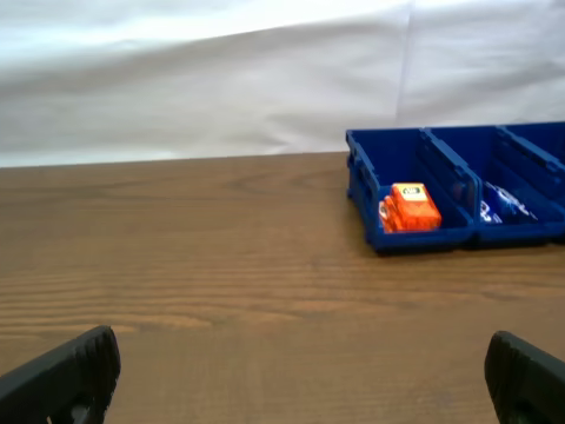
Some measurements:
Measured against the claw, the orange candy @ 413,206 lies right.
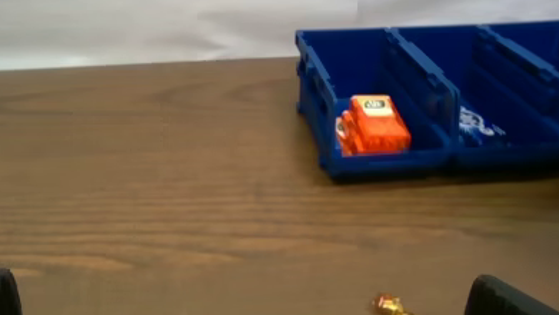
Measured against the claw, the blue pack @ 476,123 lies right.
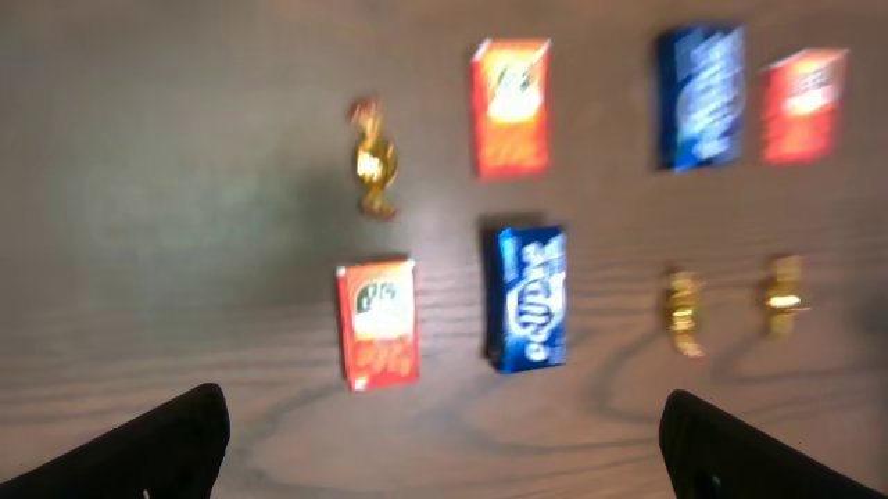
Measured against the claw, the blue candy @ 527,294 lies right.
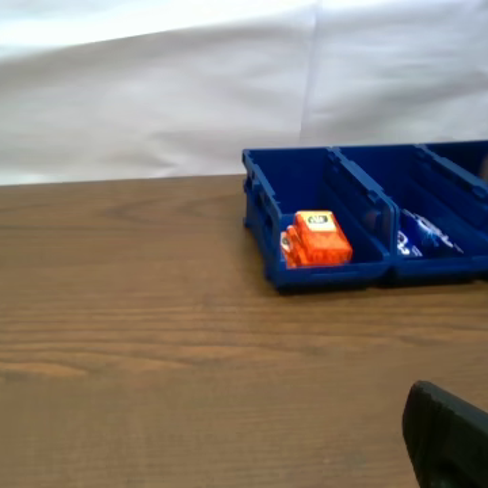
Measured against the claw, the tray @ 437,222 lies right.
